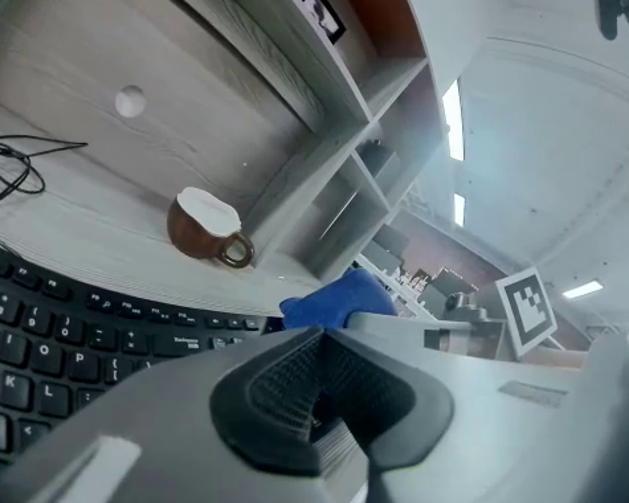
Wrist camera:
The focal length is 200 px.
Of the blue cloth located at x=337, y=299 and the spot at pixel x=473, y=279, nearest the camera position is the blue cloth located at x=337, y=299.
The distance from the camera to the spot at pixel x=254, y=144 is 0.4 m.
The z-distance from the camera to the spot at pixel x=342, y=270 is 0.6 m.
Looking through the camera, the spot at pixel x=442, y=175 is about 3.2 m away.
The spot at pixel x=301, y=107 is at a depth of 0.3 m.
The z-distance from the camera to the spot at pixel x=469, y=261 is 4.2 m.
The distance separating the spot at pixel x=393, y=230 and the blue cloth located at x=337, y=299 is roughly 2.8 m.
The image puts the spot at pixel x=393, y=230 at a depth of 2.8 m.
